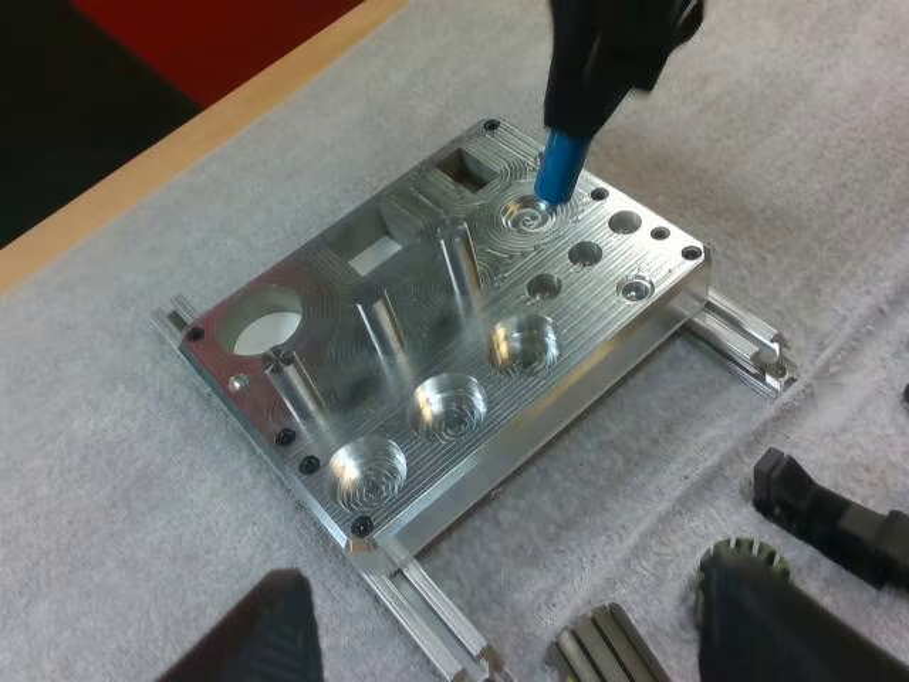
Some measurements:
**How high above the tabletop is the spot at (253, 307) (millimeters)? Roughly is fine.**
50

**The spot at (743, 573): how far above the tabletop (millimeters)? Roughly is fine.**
308

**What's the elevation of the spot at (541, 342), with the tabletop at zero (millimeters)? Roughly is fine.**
53

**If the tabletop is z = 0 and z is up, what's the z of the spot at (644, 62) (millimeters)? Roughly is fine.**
227

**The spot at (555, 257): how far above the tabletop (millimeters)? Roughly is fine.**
54

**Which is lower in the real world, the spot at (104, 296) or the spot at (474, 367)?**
spot at (104, 296)

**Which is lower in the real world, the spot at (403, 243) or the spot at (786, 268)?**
spot at (786, 268)

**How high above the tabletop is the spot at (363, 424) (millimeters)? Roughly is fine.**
53

